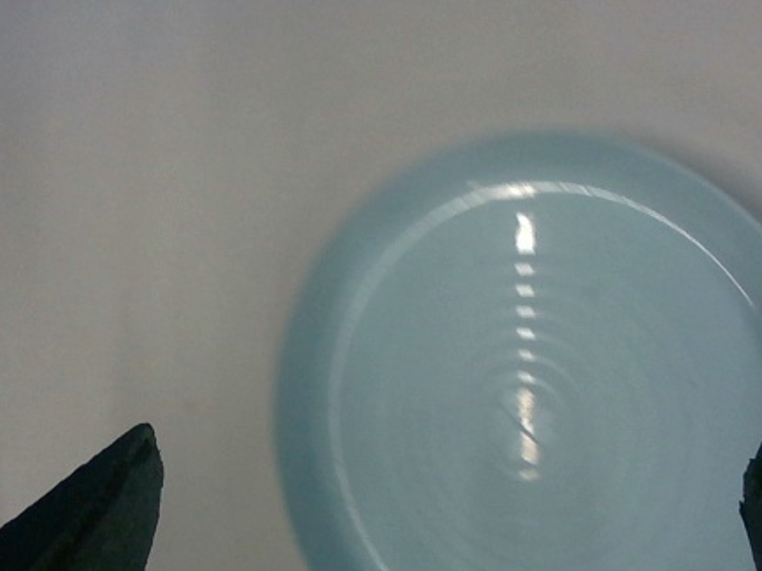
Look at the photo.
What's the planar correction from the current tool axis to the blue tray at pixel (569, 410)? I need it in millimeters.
Right 47 mm and down 73 mm.
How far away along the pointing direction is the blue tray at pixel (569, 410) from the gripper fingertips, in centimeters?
Approximately 9.9 cm.
